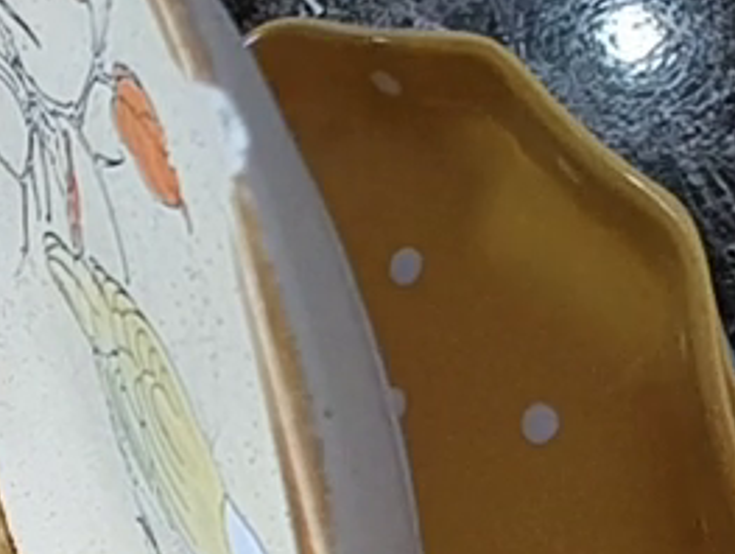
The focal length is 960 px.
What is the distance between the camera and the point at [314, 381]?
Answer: In this image, the depth of the point at [314, 381] is roughly 7.1 cm.
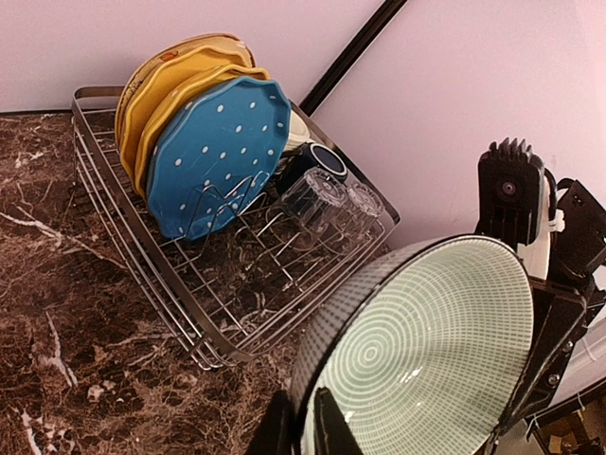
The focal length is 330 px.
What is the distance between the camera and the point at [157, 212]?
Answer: In this image, the depth of the point at [157, 212] is roughly 29.1 cm.
